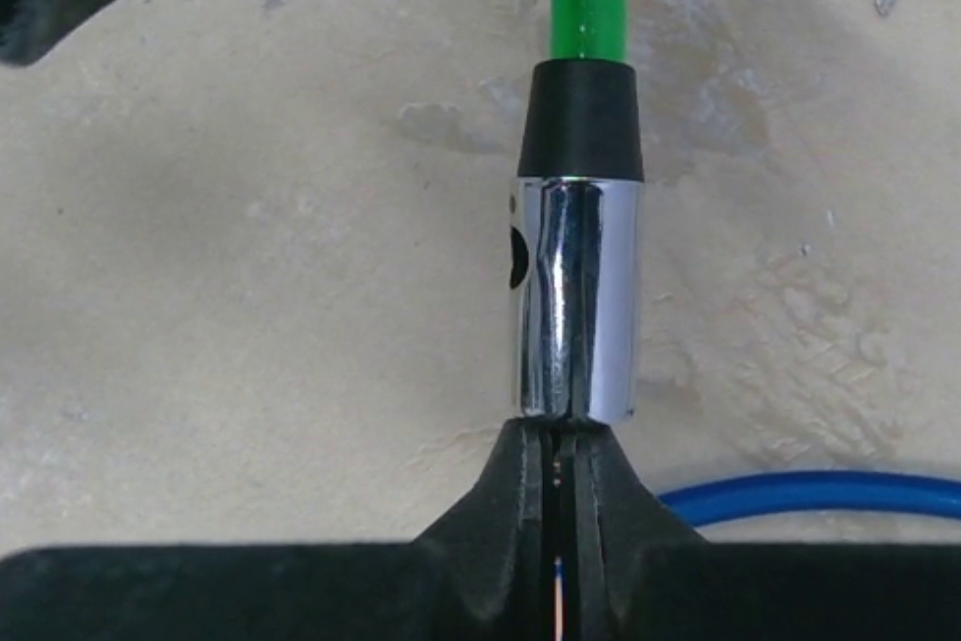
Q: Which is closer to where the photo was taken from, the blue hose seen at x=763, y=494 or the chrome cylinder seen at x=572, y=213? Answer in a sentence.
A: Between the blue hose seen at x=763, y=494 and the chrome cylinder seen at x=572, y=213, the lens is nearest to the chrome cylinder.
